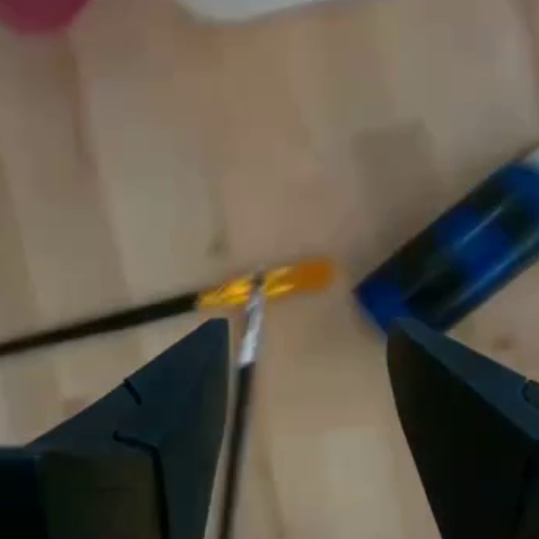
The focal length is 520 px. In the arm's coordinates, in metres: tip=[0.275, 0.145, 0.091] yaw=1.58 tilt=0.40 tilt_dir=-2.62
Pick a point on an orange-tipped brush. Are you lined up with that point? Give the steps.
Orange-tipped brush: at (134, 317)
Going straight down, the gripper lands at: (349, 299)
Offset right in the picture ≈ -0.088 m
Offset up in the picture ≈ -0.009 m
Picture right, in the arm's axes = (cos(yaw), sin(yaw)) = (cos(1.58), sin(1.58)) = (-0.009, 1.000)
Picture up, in the arm's axes = (-sin(yaw), cos(yaw)) = (-1.000, -0.009)
Move = offset right * picture right + offset up * picture up = -0.088 * (-0.009, 1.000) + (-0.009) * (-1.000, -0.009) = (0.010, -0.088) m
New position = tip + move = (0.275, 0.145) + (0.010, -0.088) = (0.285, 0.057) m
Distance to move = sqrt(0.010^2 + (-0.088)^2) = 0.089 m
Lined up (within 0.02 m)? 0.089 >= 0.02, so no
